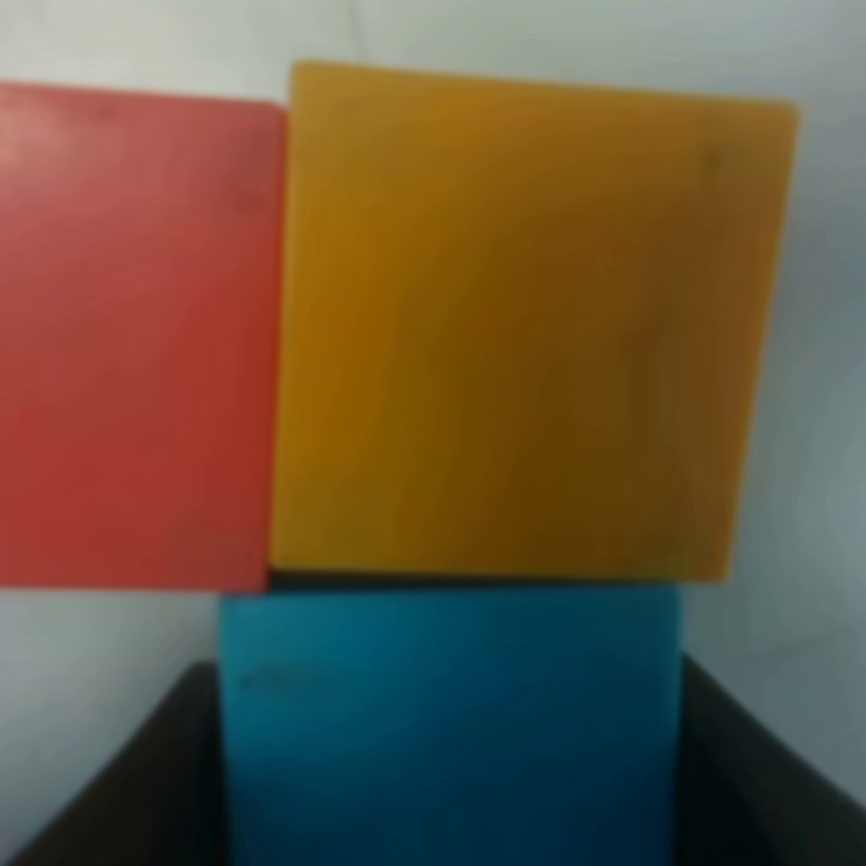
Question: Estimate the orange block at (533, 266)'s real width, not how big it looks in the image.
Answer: 1.5 inches

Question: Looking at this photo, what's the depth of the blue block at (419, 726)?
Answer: 3.9 inches

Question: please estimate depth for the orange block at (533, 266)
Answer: 3.4 inches

